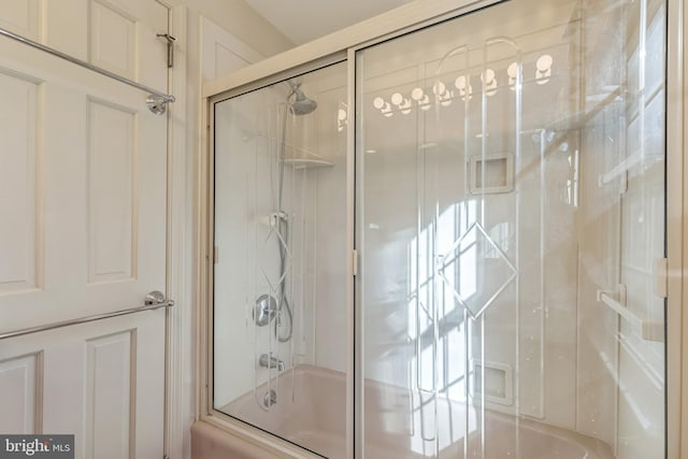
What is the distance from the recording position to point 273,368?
1.73 m

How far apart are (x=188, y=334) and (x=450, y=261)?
120 centimetres

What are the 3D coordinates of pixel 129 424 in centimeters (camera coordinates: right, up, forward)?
(-81, -74, 126)

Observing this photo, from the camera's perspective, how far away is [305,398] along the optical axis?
5.67ft

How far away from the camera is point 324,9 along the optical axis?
1760 mm

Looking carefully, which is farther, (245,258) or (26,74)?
(245,258)

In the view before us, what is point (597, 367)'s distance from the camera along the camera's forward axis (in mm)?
1260

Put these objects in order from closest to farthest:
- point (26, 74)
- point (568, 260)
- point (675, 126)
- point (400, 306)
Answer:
point (675, 126)
point (26, 74)
point (568, 260)
point (400, 306)

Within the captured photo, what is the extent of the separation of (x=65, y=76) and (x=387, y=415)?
178 cm

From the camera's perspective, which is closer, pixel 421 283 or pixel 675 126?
pixel 675 126

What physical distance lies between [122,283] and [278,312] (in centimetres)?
73

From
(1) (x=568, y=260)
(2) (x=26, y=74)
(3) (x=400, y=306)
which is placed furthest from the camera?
(3) (x=400, y=306)

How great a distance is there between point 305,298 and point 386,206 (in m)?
0.66

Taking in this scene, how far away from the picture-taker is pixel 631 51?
39.3 inches

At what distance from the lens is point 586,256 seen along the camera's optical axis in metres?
1.28

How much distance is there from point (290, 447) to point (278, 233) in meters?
0.93

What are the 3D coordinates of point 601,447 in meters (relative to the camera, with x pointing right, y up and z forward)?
(0.98, -0.83, 1.26)

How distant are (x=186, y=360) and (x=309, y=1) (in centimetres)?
185

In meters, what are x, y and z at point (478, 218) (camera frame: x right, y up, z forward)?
(0.56, 0.04, 1.38)

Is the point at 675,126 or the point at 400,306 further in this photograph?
the point at 400,306

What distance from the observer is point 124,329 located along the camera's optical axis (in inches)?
48.9

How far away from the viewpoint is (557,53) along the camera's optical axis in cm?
129

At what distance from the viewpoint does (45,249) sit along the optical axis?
3.41 ft
